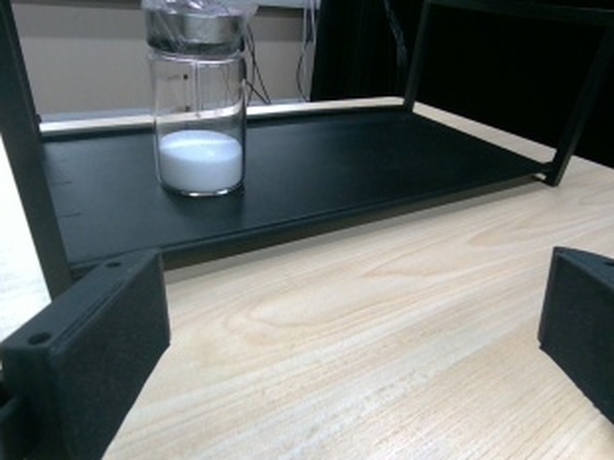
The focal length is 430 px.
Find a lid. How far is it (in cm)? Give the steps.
Location: (194, 24)
Opposite edges: (147, 26), (245, 26)
Size in pixels = 245 - 147 = 98 px
True size ≈ 5.3 cm
Distance from the camera = focal length * true size / size in pixels = 430 * 5.3 / 98 = 23.3 cm
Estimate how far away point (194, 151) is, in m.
0.260
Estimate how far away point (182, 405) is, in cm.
15.6
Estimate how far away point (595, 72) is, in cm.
33.5
